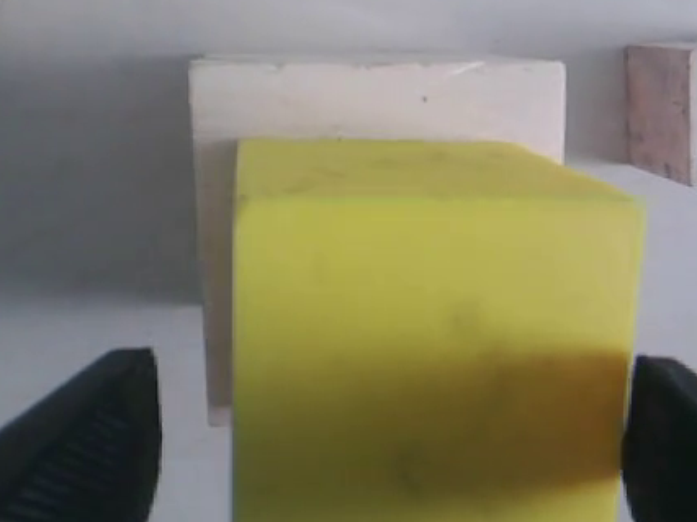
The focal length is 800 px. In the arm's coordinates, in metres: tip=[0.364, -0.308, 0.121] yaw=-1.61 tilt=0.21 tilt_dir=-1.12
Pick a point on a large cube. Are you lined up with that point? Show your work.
Large cube: at (436, 295)
Spot straight below the gripper: (405, 412)
Offset right in the picture ≈ 0.003 m
Offset up in the picture ≈ 0.020 m
Picture right, in the arm's axes = (cos(yaw), sin(yaw)) = (cos(-1.61), sin(-1.61)) = (-0.039, -0.999)
Picture up, in the arm's axes = (-sin(yaw), cos(yaw)) = (0.999, -0.039)
Move = offset right × picture right + offset up × picture up = 0.003 × (-0.039, -0.999) + 0.020 × (0.999, -0.039) = (0.020, -0.004) m
Target = tip + move = (0.364, -0.308) + (0.020, -0.004) = (0.384, -0.312) m
Length of the move = √(0.020² + (-0.004)²) = 0.02040 m
Lined up (within 0.02 m)? 0.02040 ≥ 0.02, so no
